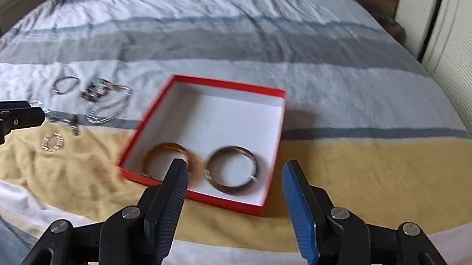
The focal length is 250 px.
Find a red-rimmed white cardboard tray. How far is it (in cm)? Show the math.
Position in the image: (205, 115)
Opposite edges: (142, 121), (276, 155)
Span in pixels = sqrt((276 - 142)^2 + (155 - 121)^2) = 138 px
True span: about 21.2 cm
Distance from the camera = focal length * true span / span in pixels = 250 * 21.2 / 138 = 38.4 cm
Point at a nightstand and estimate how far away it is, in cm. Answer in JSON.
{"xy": [381, 2], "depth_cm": 144.0}
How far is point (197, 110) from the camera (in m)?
0.426
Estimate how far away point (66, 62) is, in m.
0.572
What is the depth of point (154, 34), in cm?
65.0
